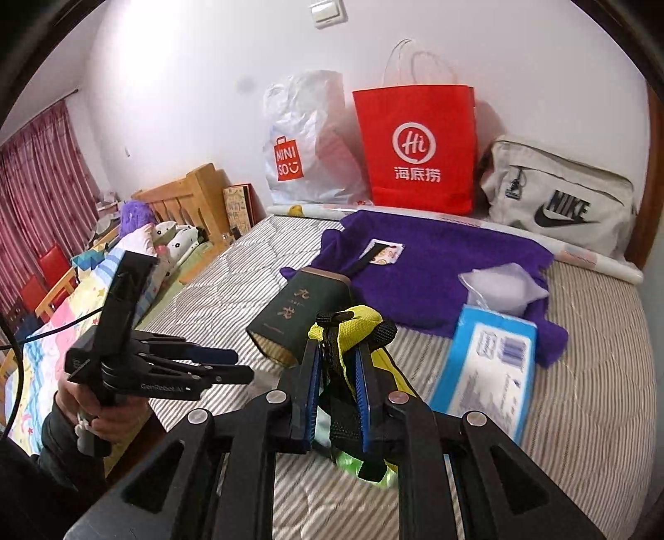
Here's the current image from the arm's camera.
Operator: I want to know how far the small yellow fabric pouch at <351, 328> is from the camera.
Robot: 111 millimetres
Operator: What is the true 3D distance from the spot at pixel <421, 256> to the small yellow fabric pouch at <351, 328>?
Robot: 334 millimetres
Operator: Check whether the spot at pixel <233, 348> lies at a greater depth than the spot at pixel <421, 256>. Yes or no?
Robot: no
Operator: Is the gap between the camera and the spot at pixel <243, 122> smaller than 2000 millimetres? Yes or no?
Robot: yes
Operator: Estimate the camera's range to the spot at pixel <533, 285>.
Robot: 263 millimetres
Operator: Find the distance between the spot at pixel <440, 269> and the camera.
Robot: 377 millimetres
